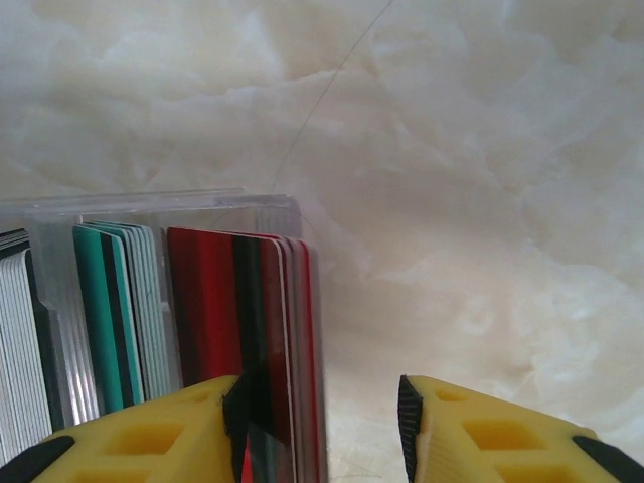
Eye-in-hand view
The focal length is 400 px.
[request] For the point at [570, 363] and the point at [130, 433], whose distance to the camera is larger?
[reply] The point at [570, 363]
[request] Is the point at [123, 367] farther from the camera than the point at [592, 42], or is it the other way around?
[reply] The point at [592, 42]
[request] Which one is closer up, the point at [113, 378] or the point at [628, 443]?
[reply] The point at [113, 378]
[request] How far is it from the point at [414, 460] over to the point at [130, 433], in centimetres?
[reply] 5.5cm
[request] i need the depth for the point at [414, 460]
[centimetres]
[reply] 8.1cm
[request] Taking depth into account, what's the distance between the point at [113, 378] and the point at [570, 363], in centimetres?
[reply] 16.3cm
